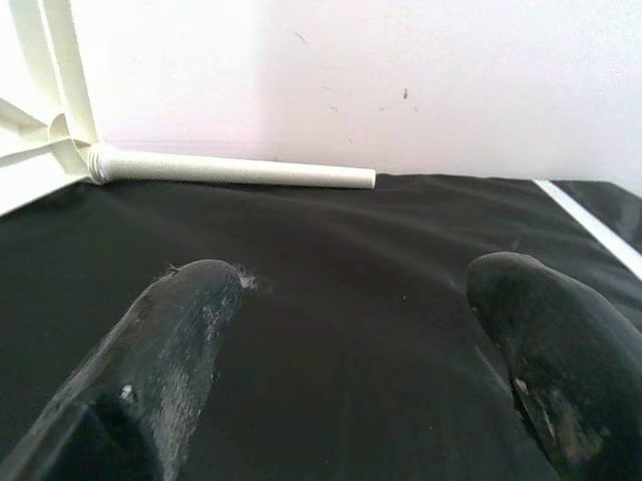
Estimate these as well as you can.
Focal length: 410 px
**Give the depth of the white wall at pixel (402, 80) relative to the camera. Answer in a sentence.**
I'd say 56.7 cm.

**Estimate how far the white wall at pixel (402, 80) lies from the spot at (408, 86) in the physical scene. Answer in a sentence.**
I get 1.2 cm.

**What's the camera depth reading for the spot at (182, 299)? Answer in a sentence.**
That's 7.4 cm.

**How far are the spot at (182, 299) and the spot at (55, 159) from each other? Tell me briefly.**
Just about 52.0 cm.

**which one closer to camera, the spot at (515, 116) or the spot at (518, 380)? Answer in a sentence.**
The spot at (518, 380) is closest.

